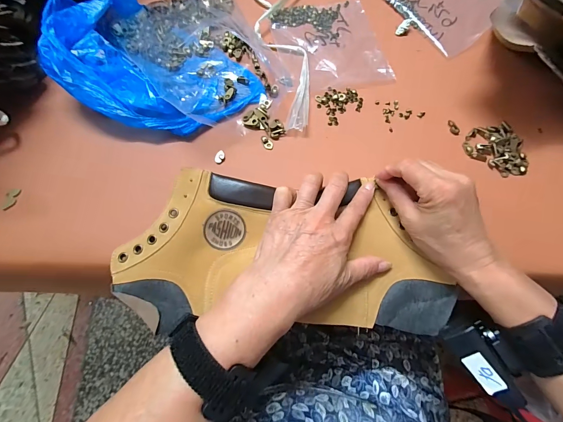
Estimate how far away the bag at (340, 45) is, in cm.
40.4
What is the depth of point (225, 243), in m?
0.269
